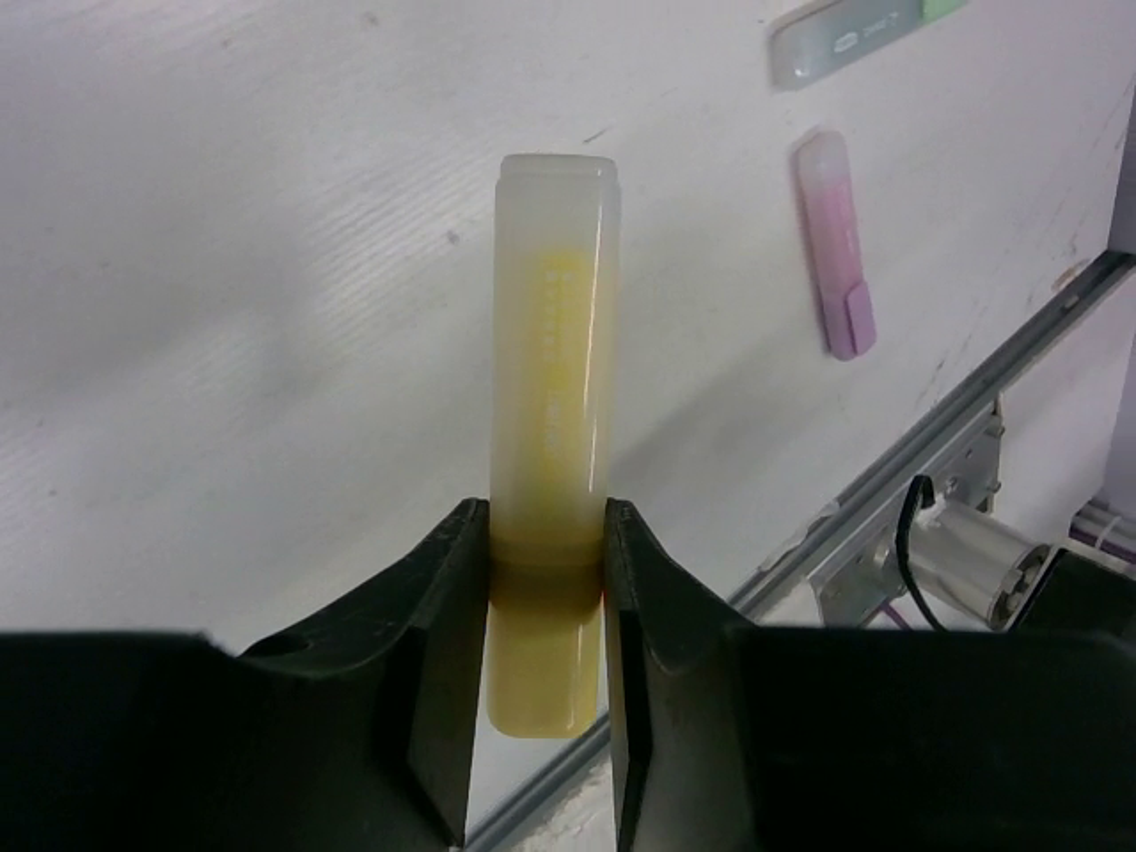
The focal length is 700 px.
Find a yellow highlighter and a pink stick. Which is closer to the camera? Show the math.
Yellow highlighter: at (556, 444), depth ≈ 12.8 cm
Pink stick: at (835, 240), depth ≈ 31.8 cm
Depths: 12.8 < 31.8
Answer: yellow highlighter
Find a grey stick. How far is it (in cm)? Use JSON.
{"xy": [852, 36], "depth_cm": 27.0}
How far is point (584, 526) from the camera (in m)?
0.132
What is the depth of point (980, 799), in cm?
2.9
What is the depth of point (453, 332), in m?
0.240
